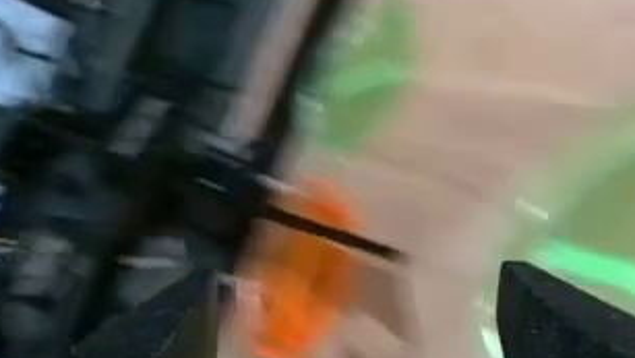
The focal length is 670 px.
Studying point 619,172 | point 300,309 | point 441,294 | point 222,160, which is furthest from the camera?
point 222,160

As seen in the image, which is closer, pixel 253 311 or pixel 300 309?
pixel 300 309

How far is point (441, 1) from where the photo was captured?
561mm

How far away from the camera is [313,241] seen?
23.37 inches

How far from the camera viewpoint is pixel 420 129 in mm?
521

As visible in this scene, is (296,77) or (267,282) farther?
(296,77)

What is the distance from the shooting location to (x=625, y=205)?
0.970ft

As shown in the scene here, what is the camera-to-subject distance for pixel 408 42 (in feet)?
1.904

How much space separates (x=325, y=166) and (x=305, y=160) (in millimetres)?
42

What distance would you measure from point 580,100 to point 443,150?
0.374 feet

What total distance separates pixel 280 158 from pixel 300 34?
14.7 cm

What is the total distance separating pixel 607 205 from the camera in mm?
304

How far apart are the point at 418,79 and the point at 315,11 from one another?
0.754 ft

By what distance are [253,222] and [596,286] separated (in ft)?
1.467

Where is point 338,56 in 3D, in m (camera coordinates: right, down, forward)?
(0.021, -0.124, 0.684)

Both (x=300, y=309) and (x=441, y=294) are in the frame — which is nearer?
(x=441, y=294)

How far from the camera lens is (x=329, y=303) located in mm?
540

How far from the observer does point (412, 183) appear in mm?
507

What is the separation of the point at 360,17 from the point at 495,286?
0.396 m

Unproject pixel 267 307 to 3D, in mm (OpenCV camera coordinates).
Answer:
(-46, 118, 619)

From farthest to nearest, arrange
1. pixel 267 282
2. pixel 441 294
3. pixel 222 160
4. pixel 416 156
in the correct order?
pixel 222 160 → pixel 267 282 → pixel 416 156 → pixel 441 294

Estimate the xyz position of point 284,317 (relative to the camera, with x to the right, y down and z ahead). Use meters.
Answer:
(-0.029, 0.121, 0.587)

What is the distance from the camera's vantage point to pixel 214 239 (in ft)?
2.284
